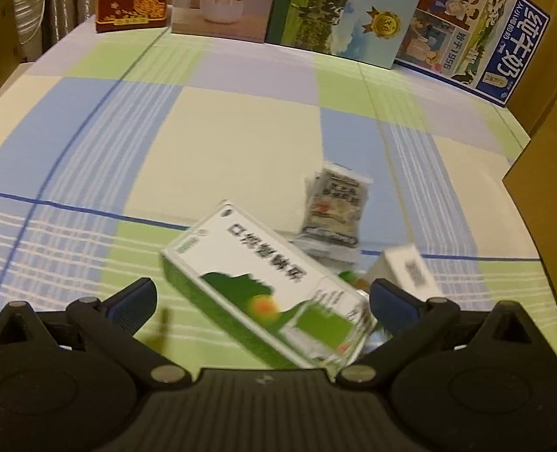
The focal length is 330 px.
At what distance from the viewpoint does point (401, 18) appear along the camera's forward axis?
37.8 centimetres

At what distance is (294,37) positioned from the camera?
0.403 m

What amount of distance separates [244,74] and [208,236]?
0.808 ft

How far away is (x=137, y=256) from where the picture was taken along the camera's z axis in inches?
7.53

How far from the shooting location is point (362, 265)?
8.84 inches

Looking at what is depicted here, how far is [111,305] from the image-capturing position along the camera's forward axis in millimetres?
100

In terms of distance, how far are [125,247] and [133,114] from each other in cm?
14.3

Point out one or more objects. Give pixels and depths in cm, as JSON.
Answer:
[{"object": "dark foil packet", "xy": [336, 204], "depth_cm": 22.1}, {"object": "green-and-white box", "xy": [268, 287], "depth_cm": 16.6}]

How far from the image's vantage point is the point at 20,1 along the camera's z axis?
665mm

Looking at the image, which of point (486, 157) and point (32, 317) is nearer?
point (32, 317)

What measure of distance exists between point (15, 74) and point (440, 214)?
4.279 ft

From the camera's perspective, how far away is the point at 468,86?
0.488 meters

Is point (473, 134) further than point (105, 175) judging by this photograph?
Yes

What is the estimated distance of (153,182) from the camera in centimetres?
22.7

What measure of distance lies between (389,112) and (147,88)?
0.916 ft

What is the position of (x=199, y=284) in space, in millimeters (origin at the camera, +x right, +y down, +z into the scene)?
(-39, 30, 159)

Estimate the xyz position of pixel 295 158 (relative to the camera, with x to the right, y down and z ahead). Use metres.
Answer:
(0.015, -0.058, 0.276)

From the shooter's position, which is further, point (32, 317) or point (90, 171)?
point (90, 171)
